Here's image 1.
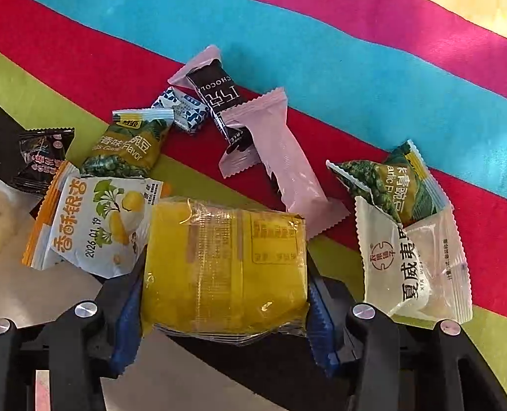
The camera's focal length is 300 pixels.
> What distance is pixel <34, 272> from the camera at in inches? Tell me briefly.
Maybe 5 inches.
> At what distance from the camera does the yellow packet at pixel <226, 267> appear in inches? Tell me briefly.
4 inches from the camera.
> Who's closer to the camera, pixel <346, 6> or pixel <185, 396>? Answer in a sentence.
Pixel <185, 396> is in front.
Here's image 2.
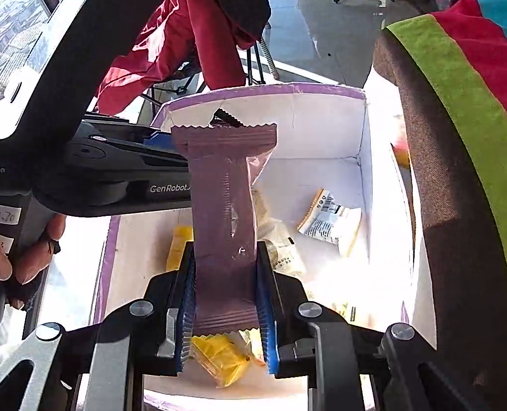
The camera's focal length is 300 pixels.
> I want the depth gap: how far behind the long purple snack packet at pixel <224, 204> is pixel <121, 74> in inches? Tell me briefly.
24 inches more distance.
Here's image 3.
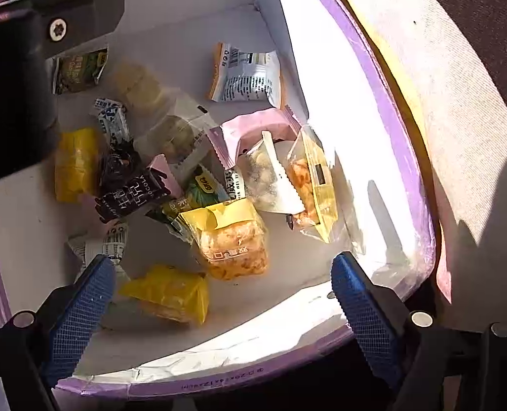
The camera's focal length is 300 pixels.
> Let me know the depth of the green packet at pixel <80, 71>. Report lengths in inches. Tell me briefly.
Maybe 10 inches.
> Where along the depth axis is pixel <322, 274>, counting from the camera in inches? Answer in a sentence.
The depth is 10 inches.
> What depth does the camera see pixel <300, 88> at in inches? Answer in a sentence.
I'd say 10 inches.
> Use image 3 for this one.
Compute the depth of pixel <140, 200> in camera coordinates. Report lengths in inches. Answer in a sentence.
That's 9 inches.
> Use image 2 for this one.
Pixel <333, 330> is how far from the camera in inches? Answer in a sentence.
Its depth is about 3 inches.
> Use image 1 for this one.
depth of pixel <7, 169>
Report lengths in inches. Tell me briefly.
Approximately 7 inches.
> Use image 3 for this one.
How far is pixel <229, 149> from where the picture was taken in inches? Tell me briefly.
Looks like 9 inches.
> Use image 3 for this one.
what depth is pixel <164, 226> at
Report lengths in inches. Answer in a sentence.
It's 10 inches away.
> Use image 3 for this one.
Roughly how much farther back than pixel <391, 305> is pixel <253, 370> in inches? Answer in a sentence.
It's 2 inches deeper.
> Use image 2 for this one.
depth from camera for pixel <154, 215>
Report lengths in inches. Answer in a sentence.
I'd estimate 14 inches.
